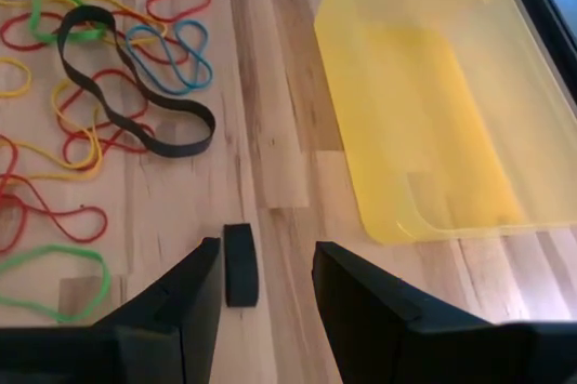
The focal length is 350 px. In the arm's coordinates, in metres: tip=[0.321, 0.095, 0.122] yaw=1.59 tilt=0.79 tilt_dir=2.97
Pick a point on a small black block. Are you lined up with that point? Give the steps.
Small black block: pixel (240, 264)
Where the gripper would land, going straight down: (215, 297)
Gap right in the image ≈ 0.013 m
Gap up in the image ≈ 0.019 m
Image right, in the arm's axes = (cos(yaw), sin(yaw)) = (cos(1.59), sin(1.59)) = (-0.019, 1.000)
Image up, in the arm's axes = (-sin(yaw), cos(yaw)) = (-1.000, -0.019)
Move = gap right * image right + gap up * image up = 0.013 * (-0.019, 1.000) + 0.019 * (-1.000, -0.019) = (-0.019, 0.013) m
Target = tip + move = (0.321, 0.095) + (-0.019, 0.013) = (0.302, 0.108) m
Distance to move = sqrt((-0.019)^2 + 0.013^2) = 0.023 m
Lined up (within 0.02 m)? 0.023 >= 0.02, so no
